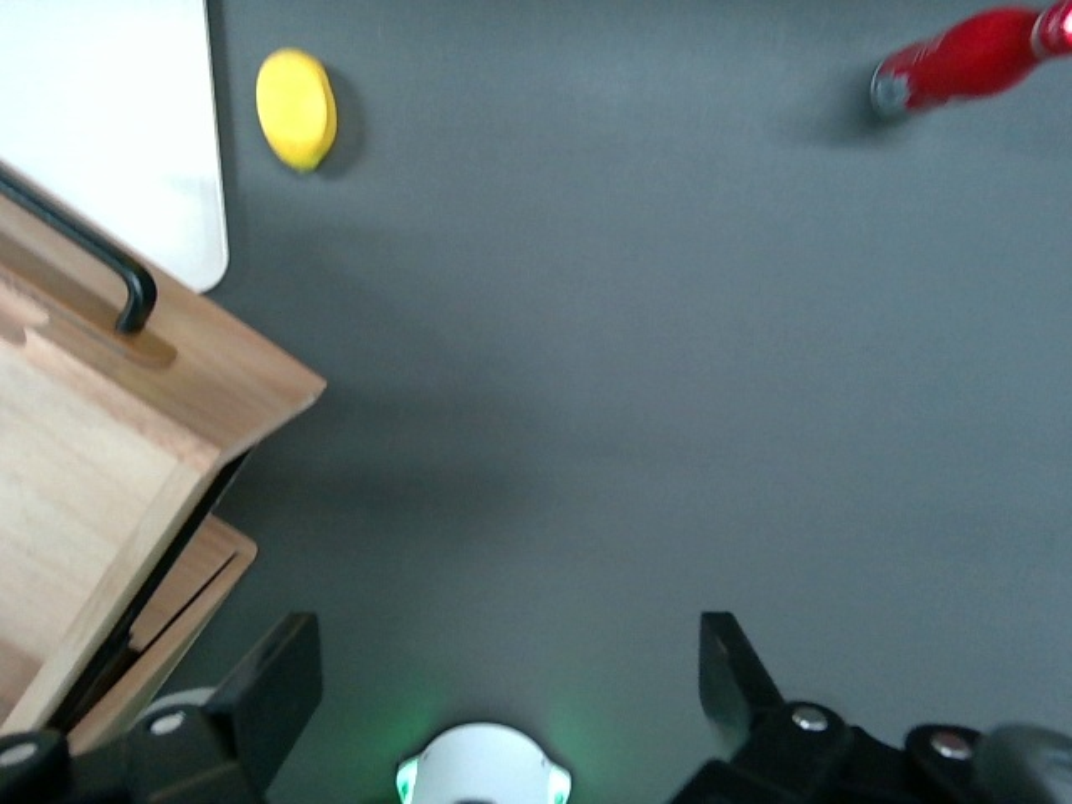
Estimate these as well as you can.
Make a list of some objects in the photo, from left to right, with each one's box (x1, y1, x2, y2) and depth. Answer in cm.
1. white board: [0, 0, 228, 291], 51.5 cm
2. yellow lemon: [256, 49, 337, 173], 48.3 cm
3. red bottle: [871, 0, 1072, 117], 36.2 cm

